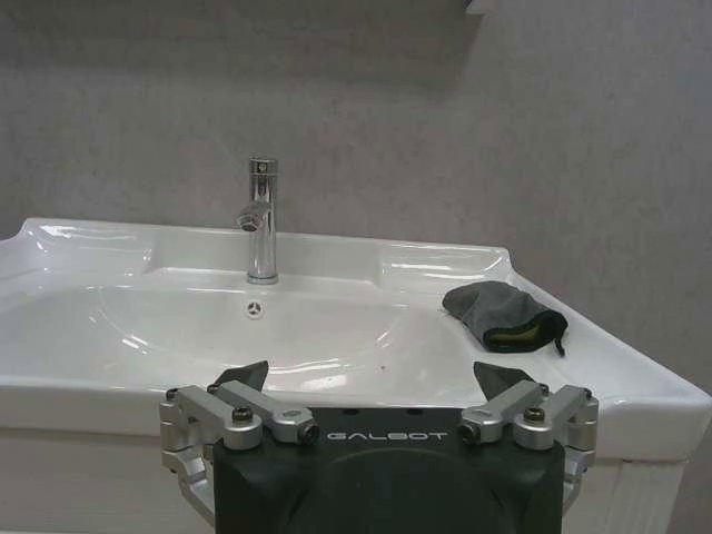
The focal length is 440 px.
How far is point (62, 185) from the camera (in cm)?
72.1
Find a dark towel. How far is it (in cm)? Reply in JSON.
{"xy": [501, 314], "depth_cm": 49.1}
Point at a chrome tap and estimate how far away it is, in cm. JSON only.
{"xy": [256, 219], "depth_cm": 55.9}
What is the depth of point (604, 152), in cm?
72.3
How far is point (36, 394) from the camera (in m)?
0.30
